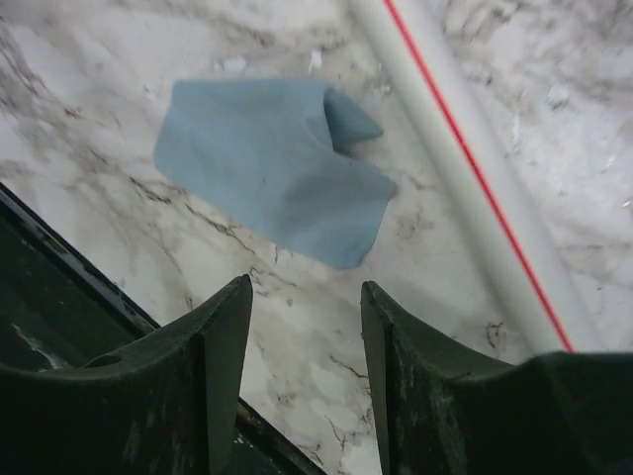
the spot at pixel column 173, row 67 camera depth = 20.0cm
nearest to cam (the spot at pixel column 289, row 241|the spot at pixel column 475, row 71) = the spot at pixel column 475, row 71
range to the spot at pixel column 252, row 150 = 19.4cm
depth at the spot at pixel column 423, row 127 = 14.5cm
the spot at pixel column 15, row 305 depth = 27.5cm
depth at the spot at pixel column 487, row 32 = 15.2cm
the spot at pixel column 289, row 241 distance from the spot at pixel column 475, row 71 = 11.3cm
